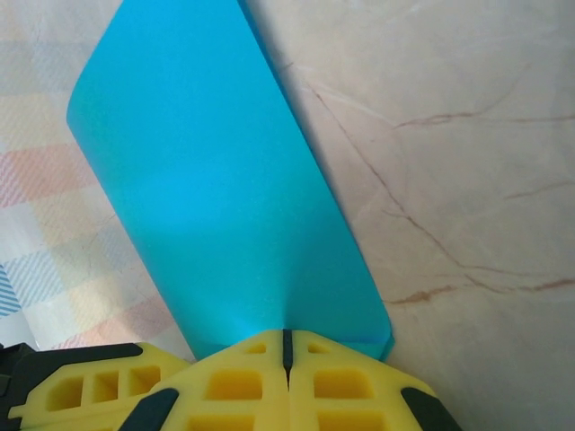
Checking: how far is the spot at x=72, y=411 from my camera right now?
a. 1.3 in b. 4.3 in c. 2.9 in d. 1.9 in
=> b
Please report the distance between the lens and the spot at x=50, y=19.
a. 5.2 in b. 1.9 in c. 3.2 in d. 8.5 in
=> a
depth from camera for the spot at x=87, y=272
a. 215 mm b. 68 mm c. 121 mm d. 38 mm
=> a
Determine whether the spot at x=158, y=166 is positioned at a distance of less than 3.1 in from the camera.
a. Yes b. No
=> b
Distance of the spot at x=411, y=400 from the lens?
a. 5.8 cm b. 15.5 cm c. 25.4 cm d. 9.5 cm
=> a
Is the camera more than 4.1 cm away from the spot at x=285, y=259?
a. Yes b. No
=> a
